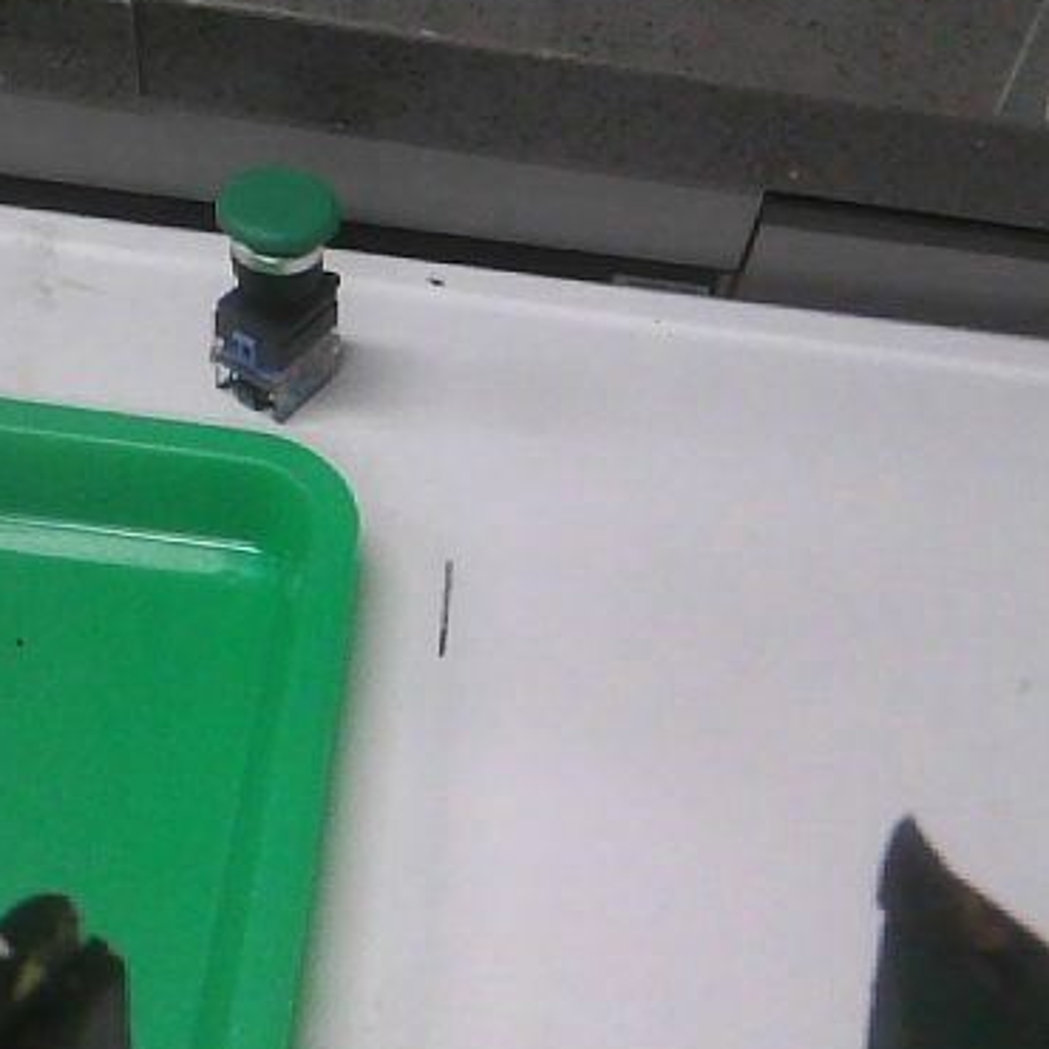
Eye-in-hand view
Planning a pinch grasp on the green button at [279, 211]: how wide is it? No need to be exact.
About 4 centimetres across.
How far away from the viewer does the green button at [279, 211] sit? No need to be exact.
Somewhere near 43 centimetres.
